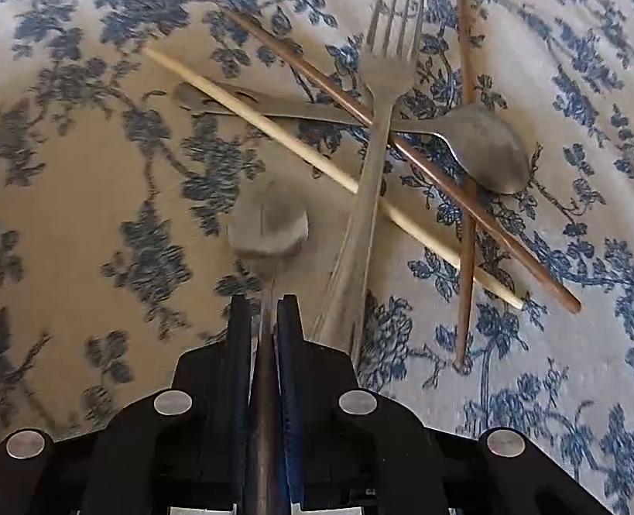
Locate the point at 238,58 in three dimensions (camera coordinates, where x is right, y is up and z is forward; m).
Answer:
(-0.035, 0.090, 0.201)

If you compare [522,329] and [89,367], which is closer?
[89,367]

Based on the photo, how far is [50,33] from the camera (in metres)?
0.191

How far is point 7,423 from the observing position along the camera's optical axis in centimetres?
14.0

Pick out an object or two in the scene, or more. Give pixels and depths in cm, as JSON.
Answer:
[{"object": "spoon", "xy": [268, 272], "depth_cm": 17.4}]

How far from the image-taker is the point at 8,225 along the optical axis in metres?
0.162

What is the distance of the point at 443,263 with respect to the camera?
186 mm

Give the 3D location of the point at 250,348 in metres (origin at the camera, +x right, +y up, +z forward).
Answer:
(-0.014, -0.020, 0.101)

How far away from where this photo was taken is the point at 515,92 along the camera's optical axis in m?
0.221

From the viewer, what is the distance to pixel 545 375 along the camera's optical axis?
17.8 cm

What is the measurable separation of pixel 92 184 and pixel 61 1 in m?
0.117

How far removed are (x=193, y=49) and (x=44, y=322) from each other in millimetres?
136

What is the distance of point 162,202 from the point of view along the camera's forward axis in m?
0.175

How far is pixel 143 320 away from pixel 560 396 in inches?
6.62

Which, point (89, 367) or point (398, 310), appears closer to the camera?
point (89, 367)

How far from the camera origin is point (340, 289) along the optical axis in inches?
6.92

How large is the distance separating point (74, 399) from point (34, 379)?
17 mm
